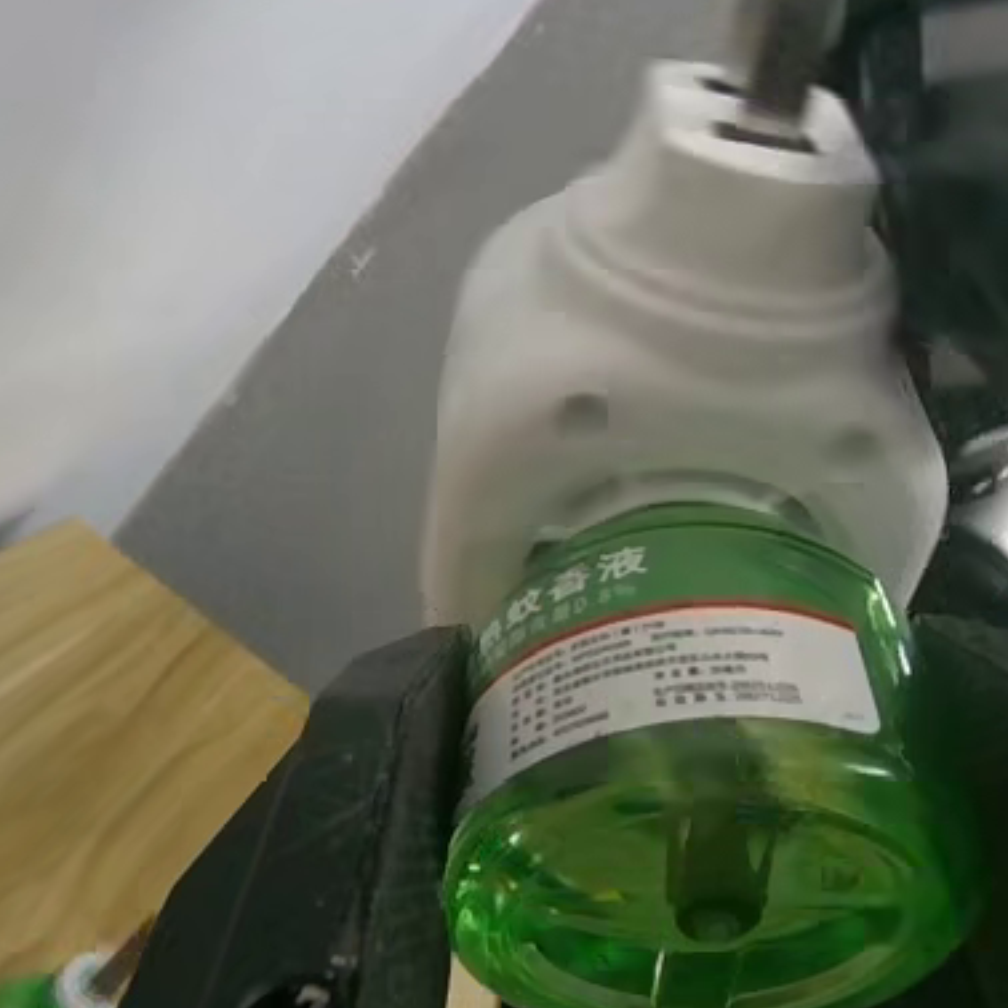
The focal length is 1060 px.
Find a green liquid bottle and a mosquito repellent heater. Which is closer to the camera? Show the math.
Green liquid bottle: at (689, 780), depth ≈ 7.3 cm
Mosquito repellent heater: at (673, 329), depth ≈ 9.5 cm
Compare the depths: 7.3 < 9.5
Closer: green liquid bottle
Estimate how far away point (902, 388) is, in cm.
10.2
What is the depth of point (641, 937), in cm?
8.5
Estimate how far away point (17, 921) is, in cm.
31.9
